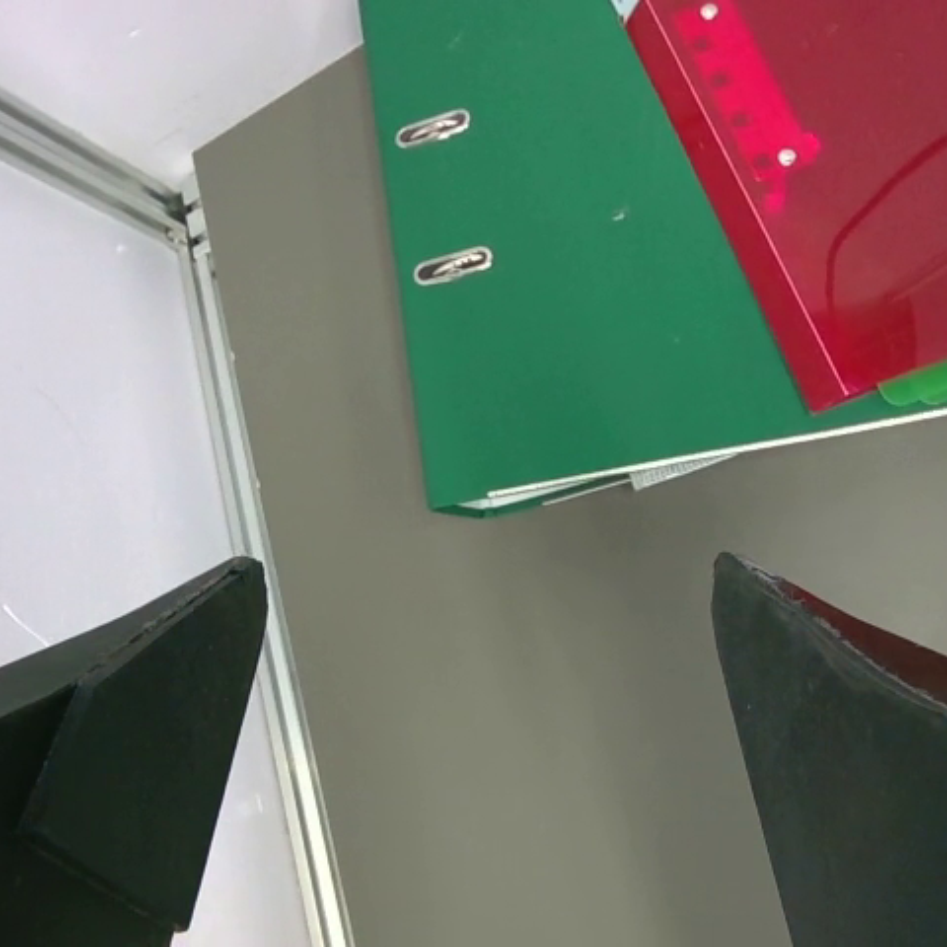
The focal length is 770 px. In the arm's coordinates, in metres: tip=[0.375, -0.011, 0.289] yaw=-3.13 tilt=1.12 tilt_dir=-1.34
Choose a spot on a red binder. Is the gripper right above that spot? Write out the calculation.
Red binder: at (896, 156)
Spot straight below the gripper: (706, 611)
Gap right in the image ≈ 0.102 m
Gap up in the image ≈ 0.195 m
Image right, in the arm's axes = (cos(yaw), sin(yaw)) = (cos(-3.13), sin(-3.13)) = (-1.000, -0.012)
Image up, in the arm's axes = (-sin(yaw), cos(yaw)) = (0.012, -1.000)
Move = gap right * image right + gap up * image up = 0.102 * (-1.000, -0.012) + 0.195 * (0.012, -1.000) = (-0.100, -0.196) m
Target = tip + move = (0.375, -0.011) + (-0.100, -0.196) = (0.275, -0.207) m
Length of the move = sqrt((-0.100)^2 + (-0.196)^2) = 0.220 m
Lined up (within 0.02 m)? 0.220 >= 0.02, so no
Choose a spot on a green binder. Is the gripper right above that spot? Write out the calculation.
Green binder: at (584, 330)
Spot straight below the gripper: (706, 611)
Gap right in the image ≈ -0.037 m
Gap up in the image ≈ 0.128 m
Image right, in the arm's axes = (cos(yaw), sin(yaw)) = (cos(-3.13), sin(-3.13)) = (-1.000, -0.012)
Image up, in the arm's axes = (-sin(yaw), cos(yaw)) = (0.012, -1.000)
Move = gap right * image right + gap up * image up = -0.037 * (-1.000, -0.012) + 0.128 * (0.012, -1.000) = (0.039, -0.128) m
Target = tip + move = (0.375, -0.011) + (0.039, -0.128) = (0.414, -0.139) m
Length of the move = sqrt(0.039^2 + (-0.128)^2) = 0.134 m
Lined up (within 0.02 m)? 0.134 >= 0.02, so no
